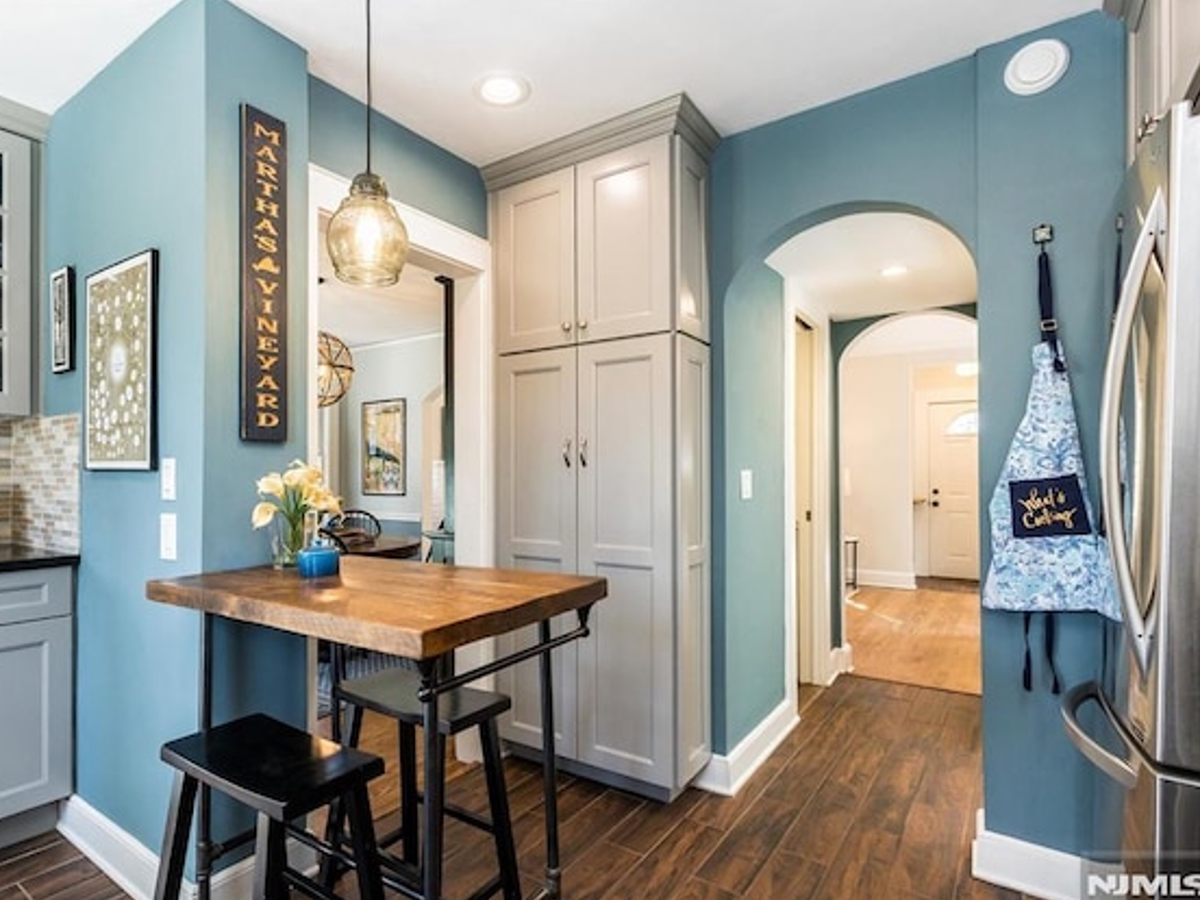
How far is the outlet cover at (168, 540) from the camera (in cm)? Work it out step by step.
Edges: (168, 513), (168, 561)
Actual size: about 13.4 cm
Apparent size = 561 - 513 = 48 px
Focal length: about 670 px
Distance from the camera = focal length * actual size / apparent size = 670 * 13.4 / 48 = 187.0 cm
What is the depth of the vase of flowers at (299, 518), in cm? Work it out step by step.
Edges: (264, 474), (308, 546)
Actual size: about 22.5 cm
Apparent size = sqrt((308 - 264)^2 + (546 - 474)^2) = 84 px
Distance from the camera = focal length * actual size / apparent size = 670 * 22.5 / 84 = 179.5 cm
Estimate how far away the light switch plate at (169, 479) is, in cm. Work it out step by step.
Edges: (167, 457), (168, 500)
Actual size: about 12.2 cm
Apparent size = sqrt((168 - 167)^2 + (500 - 457)^2) = 43 px
Distance from the camera = focal length * actual size / apparent size = 670 * 12.2 / 43 = 190.1 cm
